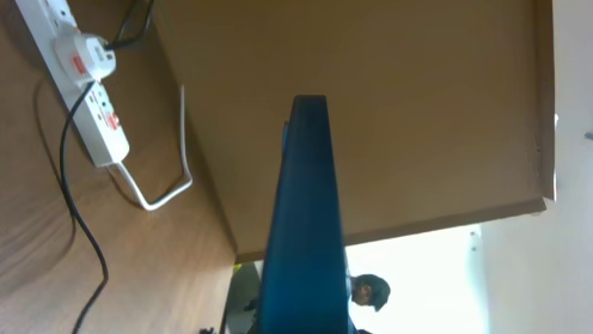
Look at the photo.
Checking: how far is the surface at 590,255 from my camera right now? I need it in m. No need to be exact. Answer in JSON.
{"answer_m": 2.58}
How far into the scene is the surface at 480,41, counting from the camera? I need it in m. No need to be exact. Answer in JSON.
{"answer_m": 0.78}
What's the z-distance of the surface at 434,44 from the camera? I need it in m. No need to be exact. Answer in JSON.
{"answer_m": 0.78}
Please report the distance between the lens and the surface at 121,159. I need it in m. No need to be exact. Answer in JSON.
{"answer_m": 0.50}
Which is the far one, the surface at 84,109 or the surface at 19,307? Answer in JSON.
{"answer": "surface at 84,109"}
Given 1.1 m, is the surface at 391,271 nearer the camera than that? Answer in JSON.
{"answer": false}
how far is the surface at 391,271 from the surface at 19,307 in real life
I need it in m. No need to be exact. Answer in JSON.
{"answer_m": 2.63}
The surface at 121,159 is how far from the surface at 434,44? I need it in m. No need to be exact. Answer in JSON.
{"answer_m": 0.62}
